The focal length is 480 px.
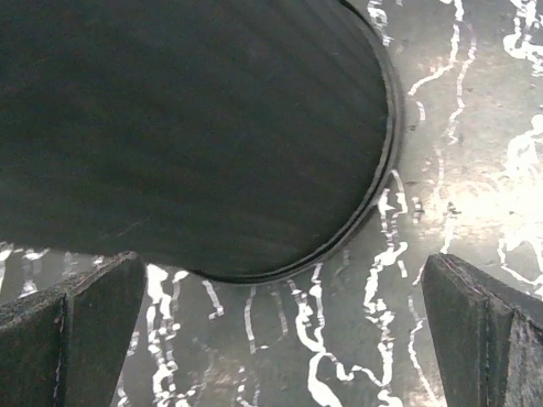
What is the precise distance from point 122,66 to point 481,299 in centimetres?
12.5

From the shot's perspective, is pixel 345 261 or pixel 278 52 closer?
pixel 278 52

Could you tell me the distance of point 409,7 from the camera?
332 mm

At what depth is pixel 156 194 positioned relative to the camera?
0.197 metres

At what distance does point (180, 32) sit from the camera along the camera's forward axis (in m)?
0.164

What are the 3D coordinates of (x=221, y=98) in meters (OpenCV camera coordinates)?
(-0.019, -0.041, 0.191)

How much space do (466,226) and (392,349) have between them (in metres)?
0.093

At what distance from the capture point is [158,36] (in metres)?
0.158

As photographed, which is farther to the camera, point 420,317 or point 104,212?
point 420,317

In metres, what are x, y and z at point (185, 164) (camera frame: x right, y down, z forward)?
(-0.034, -0.016, 0.196)

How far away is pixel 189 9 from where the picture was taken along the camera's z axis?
6.43 inches

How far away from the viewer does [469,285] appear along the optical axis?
0.108m

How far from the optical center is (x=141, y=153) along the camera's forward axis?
17.7 centimetres

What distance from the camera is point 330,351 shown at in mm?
325

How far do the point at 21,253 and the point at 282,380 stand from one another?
294 mm

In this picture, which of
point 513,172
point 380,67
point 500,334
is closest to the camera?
point 500,334

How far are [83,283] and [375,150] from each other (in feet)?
0.773

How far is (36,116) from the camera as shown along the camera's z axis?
14.5cm

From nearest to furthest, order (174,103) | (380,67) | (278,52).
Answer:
(174,103)
(278,52)
(380,67)

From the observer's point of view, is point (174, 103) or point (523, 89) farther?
point (523, 89)

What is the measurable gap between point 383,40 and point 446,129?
8.2 centimetres

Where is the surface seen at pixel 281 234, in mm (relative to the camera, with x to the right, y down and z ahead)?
(6, 19, 286)

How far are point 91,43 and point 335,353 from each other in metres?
0.253
